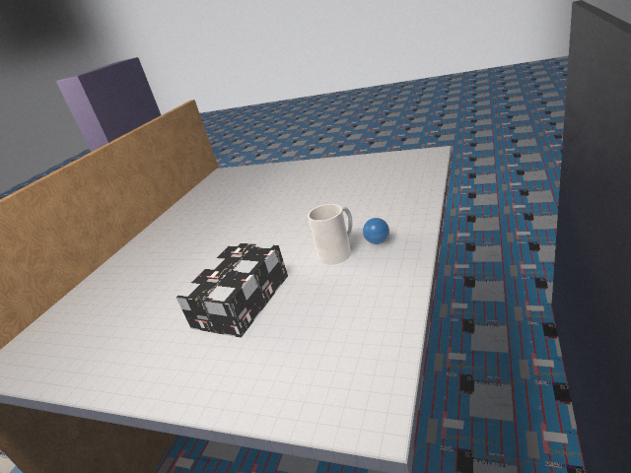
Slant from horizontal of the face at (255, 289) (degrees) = 90
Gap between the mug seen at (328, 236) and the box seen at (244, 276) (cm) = 7.5
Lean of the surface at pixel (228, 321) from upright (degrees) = 0
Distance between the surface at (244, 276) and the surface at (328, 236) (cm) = 18.9
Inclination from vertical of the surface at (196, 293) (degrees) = 90
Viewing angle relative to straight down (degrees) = 61
